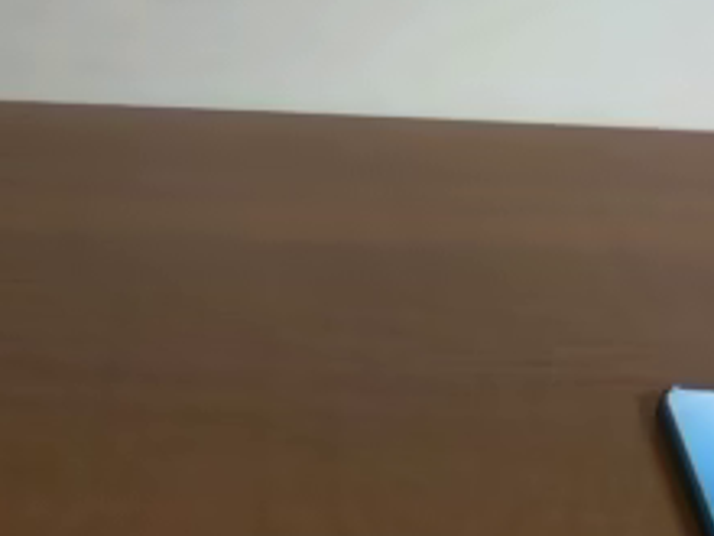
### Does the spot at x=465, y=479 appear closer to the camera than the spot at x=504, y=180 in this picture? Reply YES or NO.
YES

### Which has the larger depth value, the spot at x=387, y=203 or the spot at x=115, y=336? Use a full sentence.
Of the spot at x=387, y=203 and the spot at x=115, y=336, the more remote from the camera is the spot at x=387, y=203.

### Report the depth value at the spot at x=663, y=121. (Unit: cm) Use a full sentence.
The distance between the lens and the spot at x=663, y=121 is 66.4 centimeters.

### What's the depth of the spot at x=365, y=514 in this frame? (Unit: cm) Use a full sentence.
Along the camera's viewing axis, the spot at x=365, y=514 is 35.0 centimeters out.

